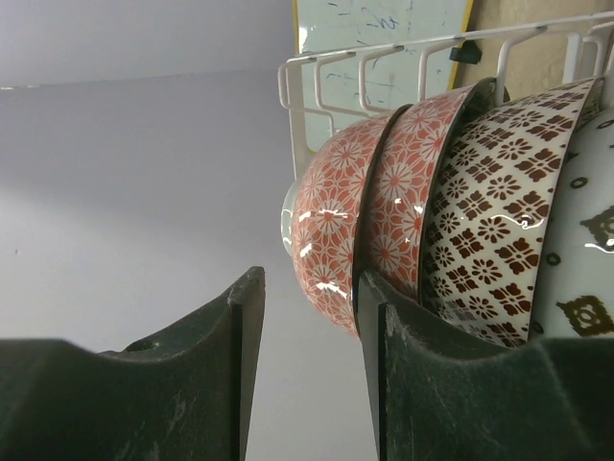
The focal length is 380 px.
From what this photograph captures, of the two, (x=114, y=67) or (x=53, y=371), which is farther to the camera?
(x=114, y=67)

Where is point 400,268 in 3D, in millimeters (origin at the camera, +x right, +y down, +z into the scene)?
(30, 11, 131)

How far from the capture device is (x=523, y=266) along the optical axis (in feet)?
0.33

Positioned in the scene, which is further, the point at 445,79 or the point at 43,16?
the point at 43,16

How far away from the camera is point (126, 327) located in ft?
1.98

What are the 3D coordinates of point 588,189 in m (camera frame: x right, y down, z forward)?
(0.070, -0.012, 0.094)

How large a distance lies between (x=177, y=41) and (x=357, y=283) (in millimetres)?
576

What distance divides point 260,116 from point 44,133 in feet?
1.25

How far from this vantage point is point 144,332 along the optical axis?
599mm

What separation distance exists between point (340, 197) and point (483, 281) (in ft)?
0.20

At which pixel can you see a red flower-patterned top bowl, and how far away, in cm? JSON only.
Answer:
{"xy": [332, 230], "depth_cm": 14.9}

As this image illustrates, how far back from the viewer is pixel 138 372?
4.5 centimetres

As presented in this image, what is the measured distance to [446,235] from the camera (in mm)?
120

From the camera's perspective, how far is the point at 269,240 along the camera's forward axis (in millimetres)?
612

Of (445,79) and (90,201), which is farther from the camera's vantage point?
(90,201)

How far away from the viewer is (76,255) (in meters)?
0.62

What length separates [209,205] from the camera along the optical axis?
0.62 metres
